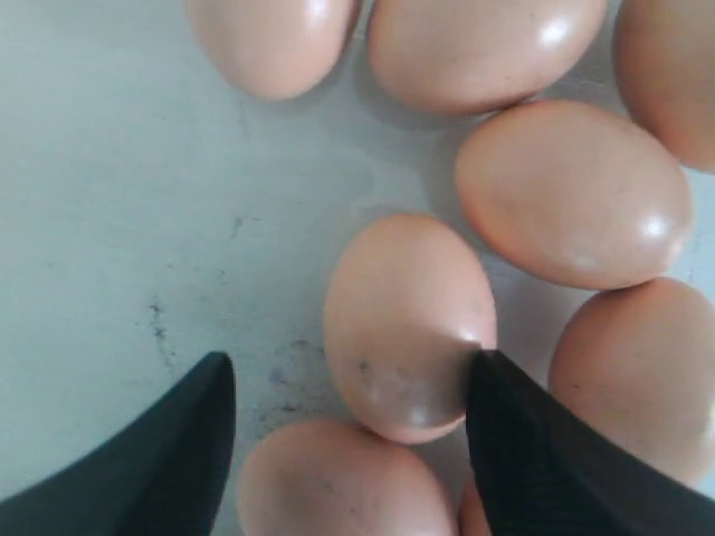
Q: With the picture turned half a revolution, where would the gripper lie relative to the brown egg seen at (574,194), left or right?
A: Right
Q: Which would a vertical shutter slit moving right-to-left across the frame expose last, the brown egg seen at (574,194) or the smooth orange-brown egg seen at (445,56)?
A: The smooth orange-brown egg
